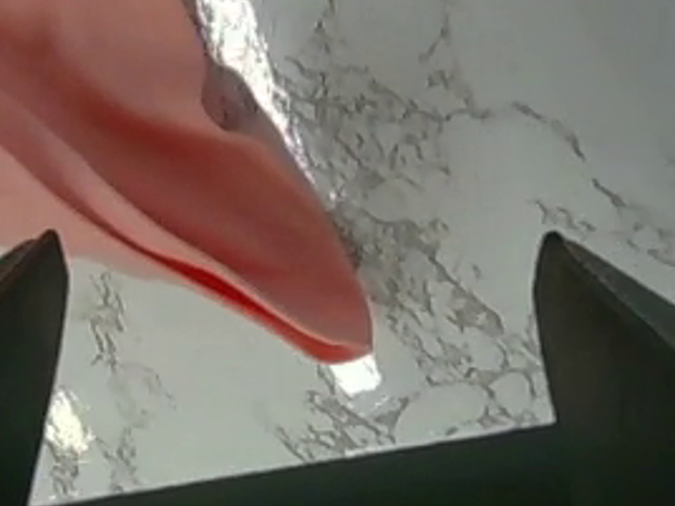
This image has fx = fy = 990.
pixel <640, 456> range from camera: 10.8 cm
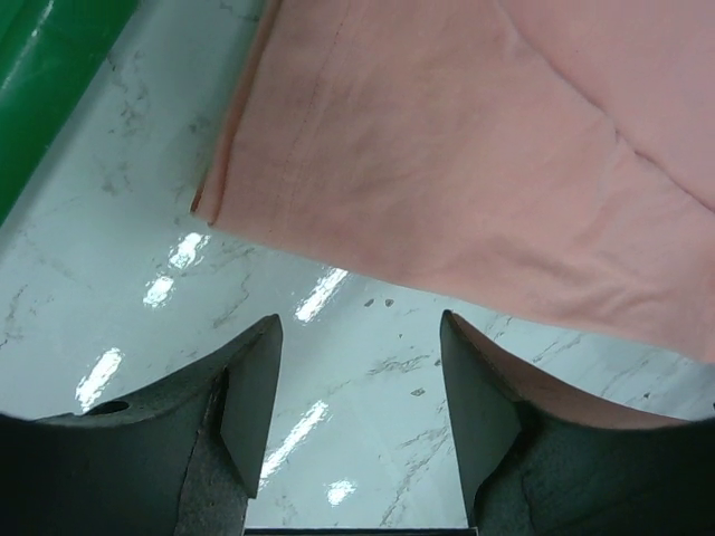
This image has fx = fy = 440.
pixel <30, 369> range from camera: 16.1 cm
